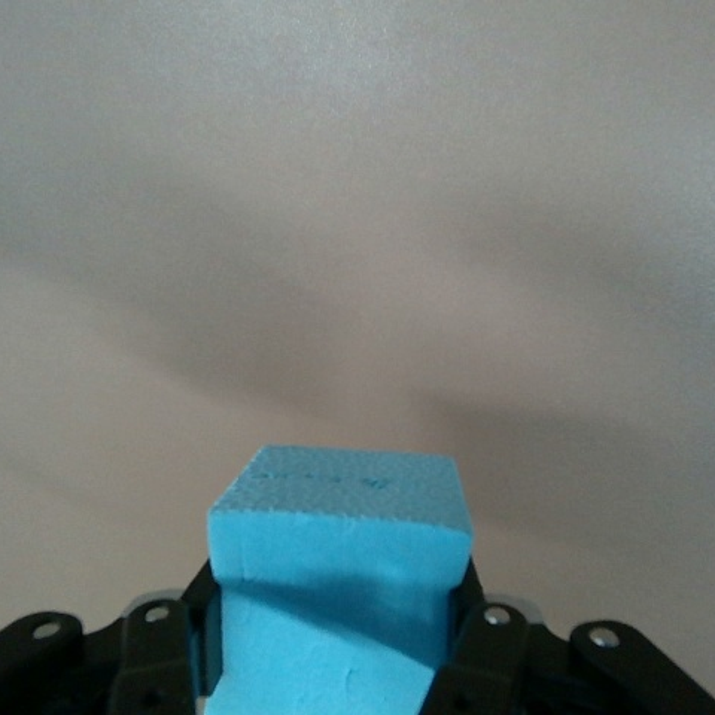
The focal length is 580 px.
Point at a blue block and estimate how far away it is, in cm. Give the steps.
Location: (340, 547)
Edges: (217, 580), (457, 582)
Size in the image = sqrt((457 - 217)^2 + (582 - 580)^2) = 240 px
Actual size: about 5.2 cm
Distance = focal length * actual size / size in the image = 580 * 5.2 / 240 = 12.6 cm
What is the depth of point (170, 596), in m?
0.12
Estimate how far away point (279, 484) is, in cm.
13.6
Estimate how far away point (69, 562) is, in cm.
37.0
